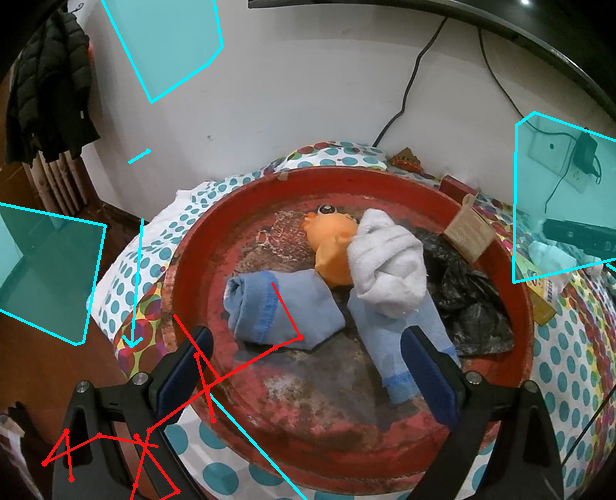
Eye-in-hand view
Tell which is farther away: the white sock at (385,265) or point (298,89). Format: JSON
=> {"estimate": "point (298,89)"}
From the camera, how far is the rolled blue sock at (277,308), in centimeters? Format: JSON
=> {"estimate_cm": 14.1}
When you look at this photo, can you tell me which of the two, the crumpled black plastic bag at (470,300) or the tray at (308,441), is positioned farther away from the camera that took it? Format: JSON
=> {"estimate": "crumpled black plastic bag"}
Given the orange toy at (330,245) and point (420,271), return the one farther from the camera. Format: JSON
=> {"estimate": "orange toy at (330,245)"}
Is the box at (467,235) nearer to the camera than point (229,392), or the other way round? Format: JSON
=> {"estimate": "point (229,392)"}
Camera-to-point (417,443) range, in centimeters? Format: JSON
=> {"estimate_cm": 11.0}
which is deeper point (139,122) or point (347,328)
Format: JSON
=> {"estimate": "point (139,122)"}
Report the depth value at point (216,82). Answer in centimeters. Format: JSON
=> {"estimate_cm": 42.7}
